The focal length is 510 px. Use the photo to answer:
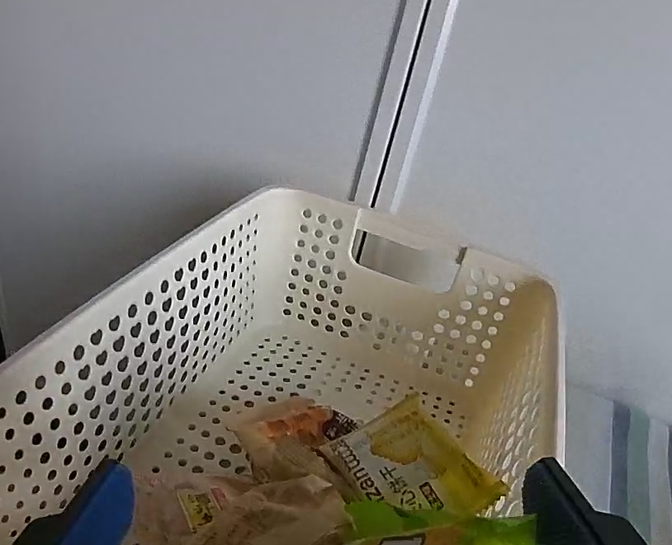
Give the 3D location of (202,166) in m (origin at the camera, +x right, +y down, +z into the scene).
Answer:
(-0.104, -0.085, 0.389)

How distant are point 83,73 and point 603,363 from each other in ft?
1.620

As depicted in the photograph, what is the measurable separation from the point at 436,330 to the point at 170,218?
242 millimetres

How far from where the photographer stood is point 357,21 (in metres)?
0.310

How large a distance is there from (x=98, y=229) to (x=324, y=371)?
0.885 feet

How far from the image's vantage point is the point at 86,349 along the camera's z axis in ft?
0.598

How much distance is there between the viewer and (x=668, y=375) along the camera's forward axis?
34.6 cm

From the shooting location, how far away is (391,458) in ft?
0.652

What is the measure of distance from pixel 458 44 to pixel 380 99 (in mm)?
66

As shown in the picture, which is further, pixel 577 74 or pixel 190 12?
pixel 190 12

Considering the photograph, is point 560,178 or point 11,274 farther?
point 11,274

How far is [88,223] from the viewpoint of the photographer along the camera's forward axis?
0.447m

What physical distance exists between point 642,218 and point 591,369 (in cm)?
13.0

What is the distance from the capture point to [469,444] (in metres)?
0.282

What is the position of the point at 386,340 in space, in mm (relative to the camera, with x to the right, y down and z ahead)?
(34, 45, 336)

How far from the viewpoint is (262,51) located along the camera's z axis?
1.101 feet

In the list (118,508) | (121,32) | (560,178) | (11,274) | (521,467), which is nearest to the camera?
(118,508)

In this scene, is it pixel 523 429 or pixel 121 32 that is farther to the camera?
pixel 121 32

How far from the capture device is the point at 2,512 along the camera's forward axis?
146 millimetres

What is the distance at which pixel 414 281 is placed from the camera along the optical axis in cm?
32.1

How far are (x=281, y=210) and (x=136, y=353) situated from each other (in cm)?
14.0

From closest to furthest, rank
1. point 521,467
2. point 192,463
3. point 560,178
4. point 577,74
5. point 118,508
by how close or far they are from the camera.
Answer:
point 118,508
point 521,467
point 192,463
point 577,74
point 560,178

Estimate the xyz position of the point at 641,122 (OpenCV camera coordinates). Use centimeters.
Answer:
(20.0, -10.4, 28.2)
